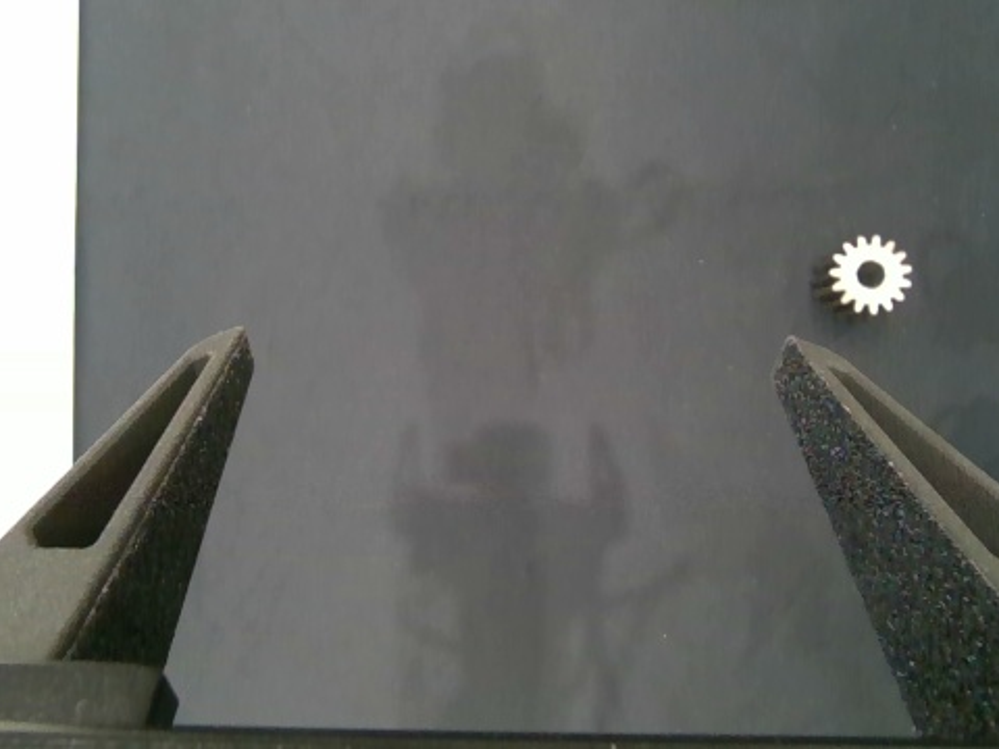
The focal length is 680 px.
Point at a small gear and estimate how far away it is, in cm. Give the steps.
Location: (866, 281)
Opposite edges: (833, 257), (903, 293)
Size in the image = √((903 - 833)² + (293 - 257)²) = 79 px
True size ≈ 4.1 cm
Distance = focal length × true size / size in the image = 680 × 4.1 / 79 = 35.3 cm
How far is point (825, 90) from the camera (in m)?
0.39
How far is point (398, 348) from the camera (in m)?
0.41
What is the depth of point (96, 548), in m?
0.07
